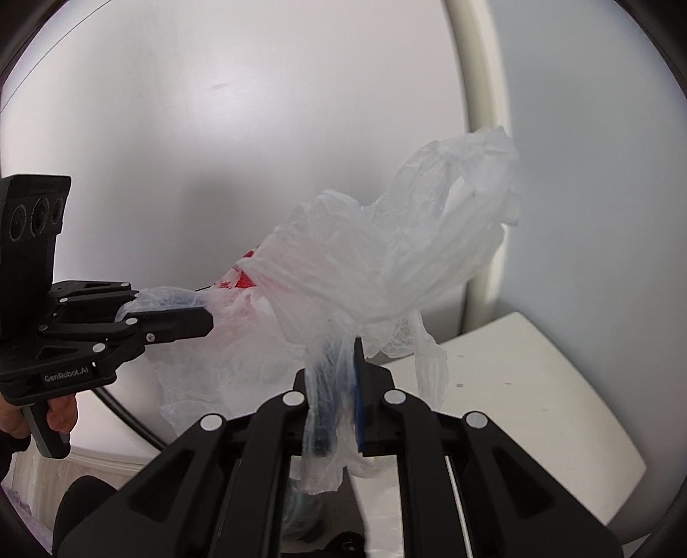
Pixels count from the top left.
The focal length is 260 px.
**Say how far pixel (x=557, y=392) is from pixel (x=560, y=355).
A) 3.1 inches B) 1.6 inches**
A

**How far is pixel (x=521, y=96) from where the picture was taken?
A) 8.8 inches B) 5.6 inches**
A

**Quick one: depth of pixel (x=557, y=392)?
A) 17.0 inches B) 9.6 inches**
B

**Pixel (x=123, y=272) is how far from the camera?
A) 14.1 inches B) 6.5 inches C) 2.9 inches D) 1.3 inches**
A

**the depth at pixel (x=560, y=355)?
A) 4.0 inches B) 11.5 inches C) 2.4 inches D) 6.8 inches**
B

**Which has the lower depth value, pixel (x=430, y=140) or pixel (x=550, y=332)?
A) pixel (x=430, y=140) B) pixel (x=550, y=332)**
B

